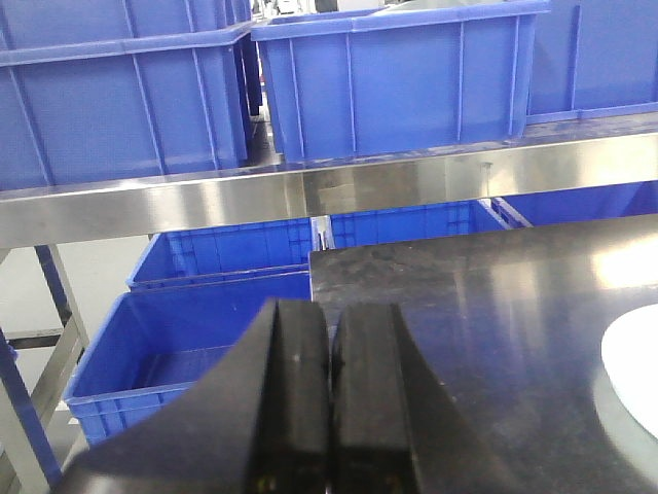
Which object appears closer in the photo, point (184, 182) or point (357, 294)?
point (357, 294)

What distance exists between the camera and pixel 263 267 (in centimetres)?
152.3

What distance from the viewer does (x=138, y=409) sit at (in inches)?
33.07

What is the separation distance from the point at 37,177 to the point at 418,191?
471 millimetres

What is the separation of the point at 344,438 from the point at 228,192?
54.8 cm

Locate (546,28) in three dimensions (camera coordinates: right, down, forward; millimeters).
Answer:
(318, -272, 705)

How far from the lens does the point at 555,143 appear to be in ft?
1.95

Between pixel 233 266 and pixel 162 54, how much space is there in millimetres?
985

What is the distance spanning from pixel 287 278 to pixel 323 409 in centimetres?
108.5

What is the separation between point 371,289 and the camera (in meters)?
0.54

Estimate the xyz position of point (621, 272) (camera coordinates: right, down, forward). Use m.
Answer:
(0.309, 0.048, 0.517)

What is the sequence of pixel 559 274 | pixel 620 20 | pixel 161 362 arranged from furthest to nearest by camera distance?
pixel 161 362, pixel 620 20, pixel 559 274

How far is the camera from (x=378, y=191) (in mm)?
612

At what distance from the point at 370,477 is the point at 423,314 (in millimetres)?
424

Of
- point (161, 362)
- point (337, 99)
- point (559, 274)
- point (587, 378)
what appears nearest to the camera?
point (587, 378)

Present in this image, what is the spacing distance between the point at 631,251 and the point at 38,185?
0.70 meters

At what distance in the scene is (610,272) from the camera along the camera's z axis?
519mm

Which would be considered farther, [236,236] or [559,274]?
[236,236]

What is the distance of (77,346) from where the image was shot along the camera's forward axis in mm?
1576

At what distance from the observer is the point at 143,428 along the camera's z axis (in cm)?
6.9

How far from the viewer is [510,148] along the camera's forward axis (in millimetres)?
595

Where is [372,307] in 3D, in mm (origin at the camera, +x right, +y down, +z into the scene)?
(12, 18, 110)

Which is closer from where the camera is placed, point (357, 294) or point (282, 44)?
point (357, 294)
